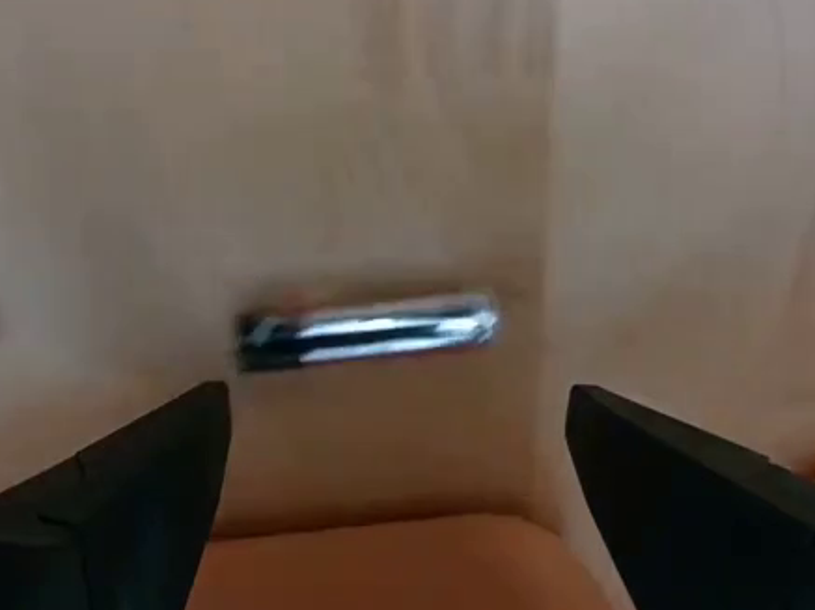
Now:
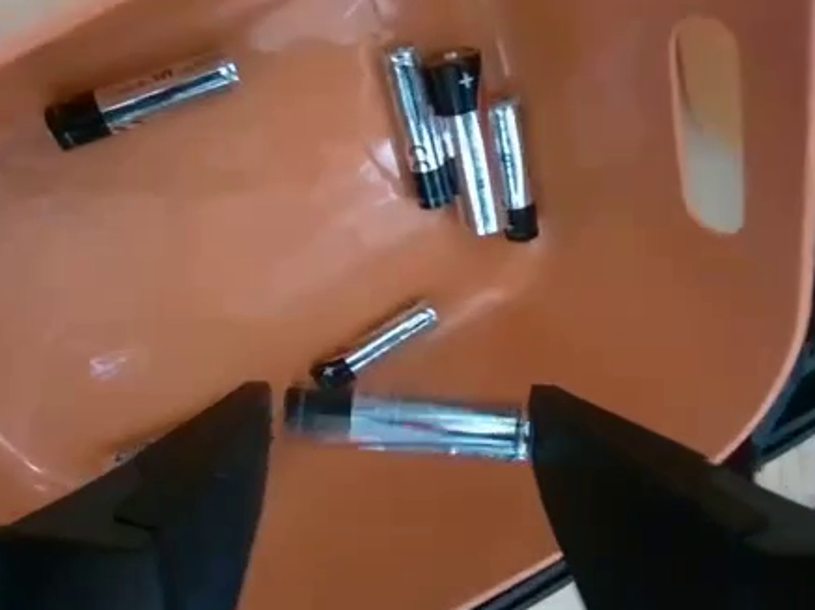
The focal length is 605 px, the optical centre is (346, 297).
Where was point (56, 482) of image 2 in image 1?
out of view
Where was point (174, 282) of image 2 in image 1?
out of view
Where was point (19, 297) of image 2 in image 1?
out of view
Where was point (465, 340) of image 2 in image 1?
out of view
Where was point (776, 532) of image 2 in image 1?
on the gripper
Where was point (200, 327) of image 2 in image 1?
out of view
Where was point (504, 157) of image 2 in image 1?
out of view
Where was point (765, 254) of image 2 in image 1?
out of view
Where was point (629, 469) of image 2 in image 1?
on the gripper
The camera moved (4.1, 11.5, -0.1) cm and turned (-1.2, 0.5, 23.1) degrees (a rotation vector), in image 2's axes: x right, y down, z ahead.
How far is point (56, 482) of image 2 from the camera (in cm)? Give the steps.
In image 1: out of view, so can't triangulate
Depth by eye: about 17.2 cm
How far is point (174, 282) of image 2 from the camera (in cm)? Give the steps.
In image 1: out of view, so can't triangulate
Depth by eye: about 16.2 cm
